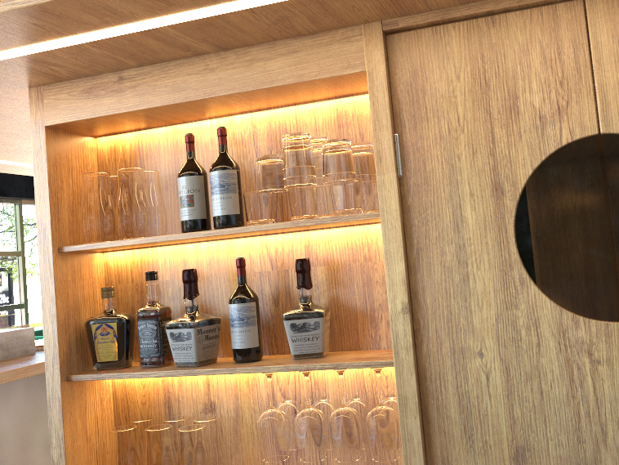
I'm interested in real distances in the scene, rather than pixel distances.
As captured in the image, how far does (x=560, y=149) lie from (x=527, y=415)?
64cm

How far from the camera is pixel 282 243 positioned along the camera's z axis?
2187 millimetres

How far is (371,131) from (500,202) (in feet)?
1.62

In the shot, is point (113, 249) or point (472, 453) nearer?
point (472, 453)

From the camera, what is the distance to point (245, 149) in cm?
223

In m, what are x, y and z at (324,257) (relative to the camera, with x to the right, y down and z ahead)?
(0.05, 0.07, 2.14)

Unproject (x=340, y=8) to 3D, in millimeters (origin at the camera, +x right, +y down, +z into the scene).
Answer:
(75, -539, 1726)

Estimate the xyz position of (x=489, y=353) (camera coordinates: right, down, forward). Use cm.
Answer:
(44, 29, 176)

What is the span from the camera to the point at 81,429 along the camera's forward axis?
2237 mm

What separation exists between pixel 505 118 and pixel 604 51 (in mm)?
274

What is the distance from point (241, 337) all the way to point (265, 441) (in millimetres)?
290

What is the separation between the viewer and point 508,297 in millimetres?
1748

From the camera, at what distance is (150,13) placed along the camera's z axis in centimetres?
166

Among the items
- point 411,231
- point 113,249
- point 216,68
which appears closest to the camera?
point 411,231

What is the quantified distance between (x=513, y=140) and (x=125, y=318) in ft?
4.10

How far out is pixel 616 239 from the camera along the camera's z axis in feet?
5.49

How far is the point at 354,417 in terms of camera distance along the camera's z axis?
1.93 metres

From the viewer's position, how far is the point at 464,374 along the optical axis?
179 cm

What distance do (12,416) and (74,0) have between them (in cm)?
313

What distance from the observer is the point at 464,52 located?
1.79 metres

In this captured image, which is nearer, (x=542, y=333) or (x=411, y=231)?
(x=542, y=333)

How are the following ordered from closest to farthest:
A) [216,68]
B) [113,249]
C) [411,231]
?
[411,231]
[216,68]
[113,249]

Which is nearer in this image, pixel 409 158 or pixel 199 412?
pixel 409 158
